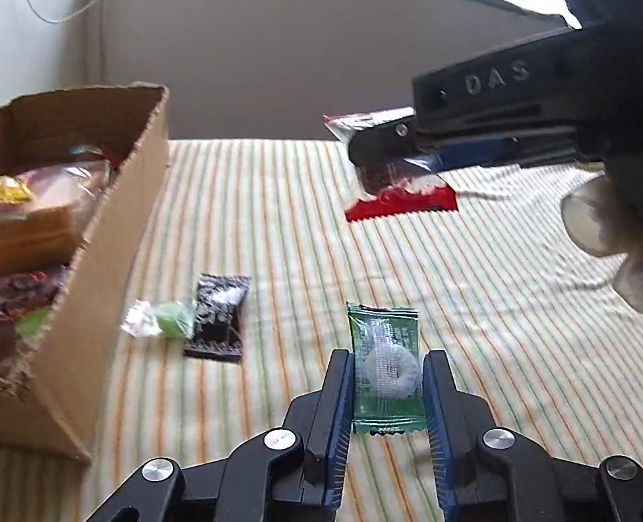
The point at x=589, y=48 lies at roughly 3.1 inches from the camera.
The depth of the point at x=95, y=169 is 8.0 inches.
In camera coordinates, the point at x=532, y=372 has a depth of 7.6 inches.
